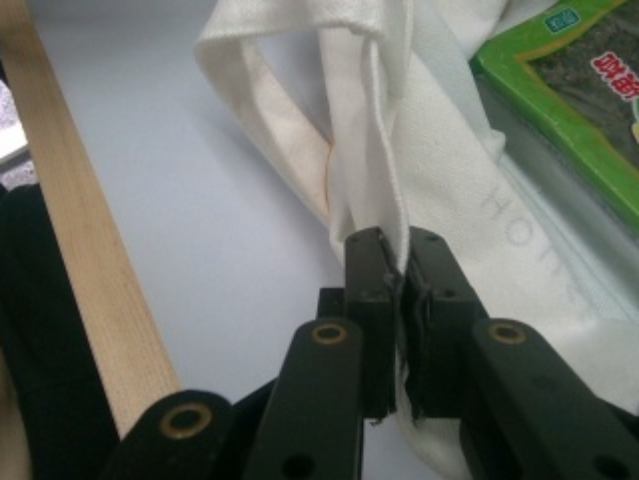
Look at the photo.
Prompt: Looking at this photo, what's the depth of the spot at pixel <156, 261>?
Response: The spot at pixel <156, 261> is at a depth of 17.7 centimeters.

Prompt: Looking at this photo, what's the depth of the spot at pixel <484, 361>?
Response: The spot at pixel <484, 361> is at a depth of 6.3 centimeters.

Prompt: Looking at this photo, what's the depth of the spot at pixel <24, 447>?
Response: The spot at pixel <24, 447> is at a depth of 23.7 centimeters.

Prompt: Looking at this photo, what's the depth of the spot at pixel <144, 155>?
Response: The spot at pixel <144, 155> is at a depth of 20.1 centimeters.

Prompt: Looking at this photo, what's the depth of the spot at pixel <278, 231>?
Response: The spot at pixel <278, 231> is at a depth of 17.3 centimeters.

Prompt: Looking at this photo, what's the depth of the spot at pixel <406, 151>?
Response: The spot at pixel <406, 151> is at a depth of 11.9 centimeters.

